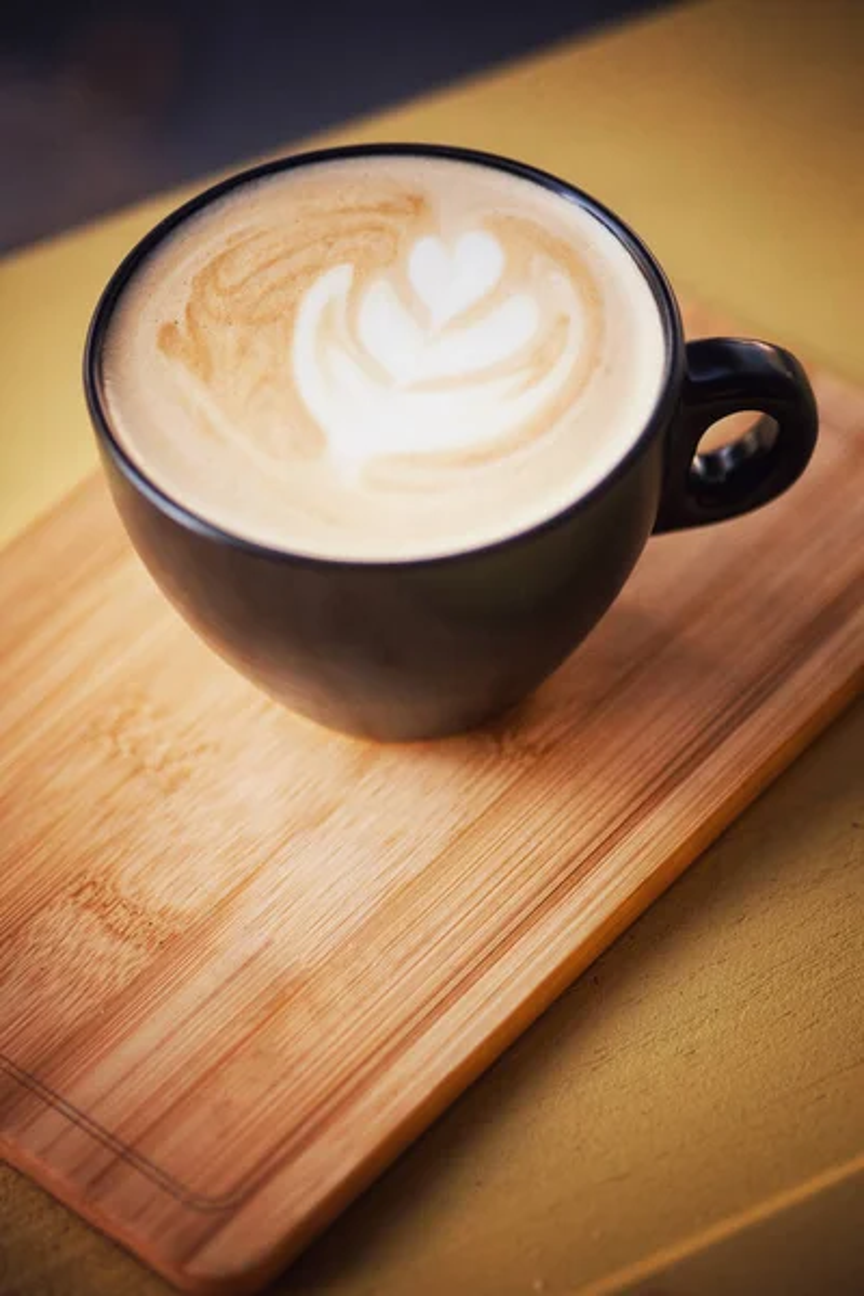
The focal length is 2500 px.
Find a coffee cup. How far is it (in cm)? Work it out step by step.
Pixel: (415, 424)
Opposite edges: (91, 411), (811, 443)
Size in the image = √((811 - 91)² + (443 - 411)²) = 721 px
Actual size ≈ 12.2 cm
Distance from the camera = focal length × actual size / size in the image = 2500 × 12.2 / 721 = 42.3 cm
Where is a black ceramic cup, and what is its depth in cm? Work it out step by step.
Pixel: (474, 592)
Opposite edges: (189, 618), (811, 424)
Size in the image = √((811 - 189)² + (618 - 424)²) = 652 px
Actual size ≈ 10.9 cm
Distance from the camera = focal length × actual size / size in the image = 2500 × 10.9 / 652 = 41.8 cm
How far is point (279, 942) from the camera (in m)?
0.44
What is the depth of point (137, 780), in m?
0.46
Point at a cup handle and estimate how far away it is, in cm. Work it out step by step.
Pixel: (744, 456)
Opposite edges: (694, 525), (774, 346)
Size in the image = √((774 - 694)² + (525 - 346)²) = 196 px
Actual size ≈ 3.4 cm
Distance from the camera = focal length × actual size / size in the image = 2500 × 3.4 / 196 = 43.4 cm
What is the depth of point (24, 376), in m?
0.57
